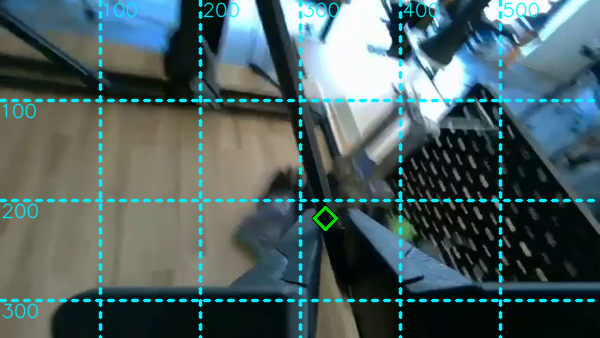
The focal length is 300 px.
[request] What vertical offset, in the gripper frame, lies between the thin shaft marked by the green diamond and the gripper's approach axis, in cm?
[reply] 0.8 cm up.
